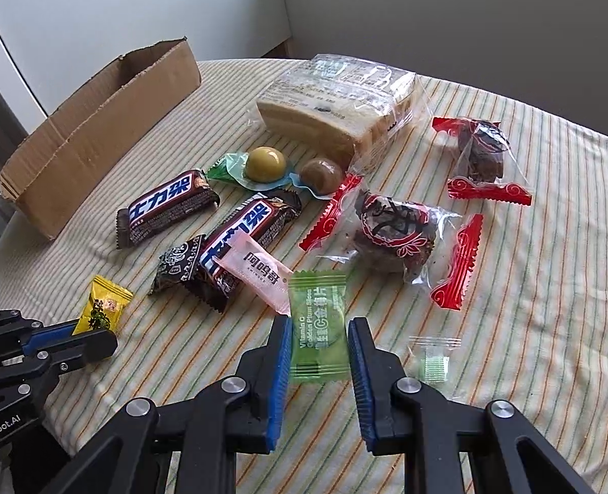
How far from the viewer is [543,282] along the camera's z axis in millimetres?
135

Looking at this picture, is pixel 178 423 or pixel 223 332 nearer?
pixel 178 423

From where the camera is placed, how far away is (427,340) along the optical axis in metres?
0.133

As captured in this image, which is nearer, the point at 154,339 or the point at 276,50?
the point at 154,339

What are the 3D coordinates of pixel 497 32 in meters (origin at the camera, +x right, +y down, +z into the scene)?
(0.388, -0.437, 0.431)

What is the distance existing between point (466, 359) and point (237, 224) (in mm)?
137

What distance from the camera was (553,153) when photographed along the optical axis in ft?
0.590

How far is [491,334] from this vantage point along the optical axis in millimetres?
128

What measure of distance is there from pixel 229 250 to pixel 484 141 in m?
0.158

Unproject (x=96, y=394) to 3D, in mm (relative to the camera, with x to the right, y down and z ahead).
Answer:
(-126, 89, 143)

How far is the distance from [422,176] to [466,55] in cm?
56.1

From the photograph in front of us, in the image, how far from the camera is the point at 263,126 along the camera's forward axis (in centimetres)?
25.0

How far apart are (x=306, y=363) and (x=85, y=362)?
0.119 meters

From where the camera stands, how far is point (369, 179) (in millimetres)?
196

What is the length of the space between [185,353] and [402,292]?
11.7 cm

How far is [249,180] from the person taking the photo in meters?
0.205

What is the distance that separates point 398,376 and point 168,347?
0.126 m

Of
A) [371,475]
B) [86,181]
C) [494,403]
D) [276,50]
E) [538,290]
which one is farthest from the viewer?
[276,50]

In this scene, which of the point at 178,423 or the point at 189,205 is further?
the point at 189,205

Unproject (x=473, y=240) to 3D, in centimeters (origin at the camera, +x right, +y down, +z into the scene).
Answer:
(8.3, -0.3, 13.8)

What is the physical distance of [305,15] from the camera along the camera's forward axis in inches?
24.67

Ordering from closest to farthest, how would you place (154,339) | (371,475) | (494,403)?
(494,403), (371,475), (154,339)

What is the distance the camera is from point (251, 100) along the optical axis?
277mm
